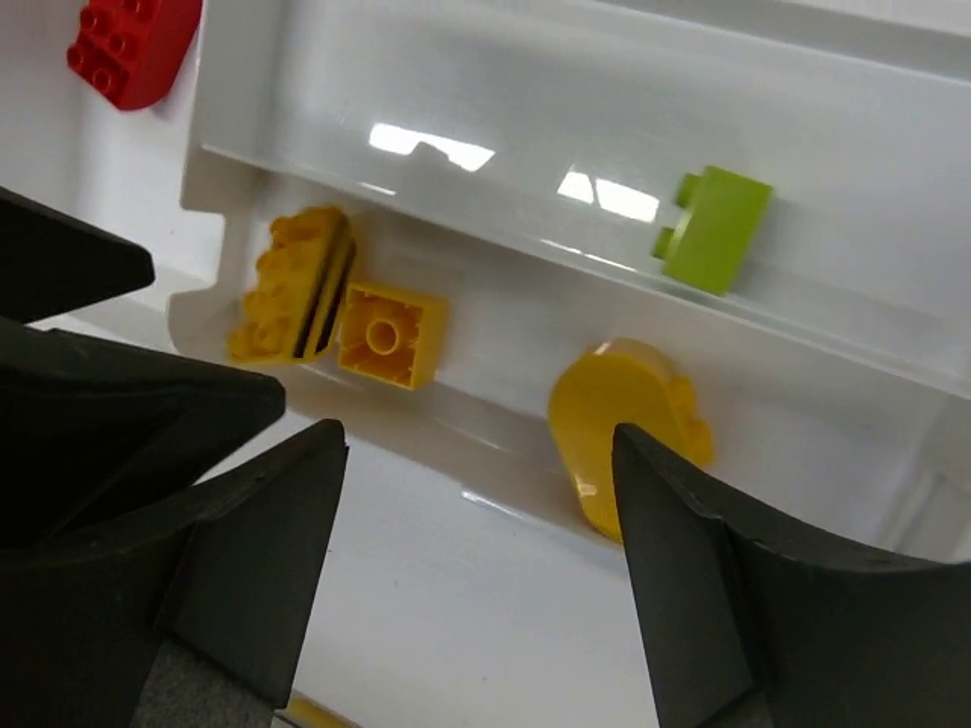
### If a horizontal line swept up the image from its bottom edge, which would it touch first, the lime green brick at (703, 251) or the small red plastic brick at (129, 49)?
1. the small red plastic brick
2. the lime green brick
2

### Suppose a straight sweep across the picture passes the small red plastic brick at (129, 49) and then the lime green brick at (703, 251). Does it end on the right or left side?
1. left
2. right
2

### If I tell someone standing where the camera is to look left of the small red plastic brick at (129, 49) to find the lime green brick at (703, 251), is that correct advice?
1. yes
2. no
2

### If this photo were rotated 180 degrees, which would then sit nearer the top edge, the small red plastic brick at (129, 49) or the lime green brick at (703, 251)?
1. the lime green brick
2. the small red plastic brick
1

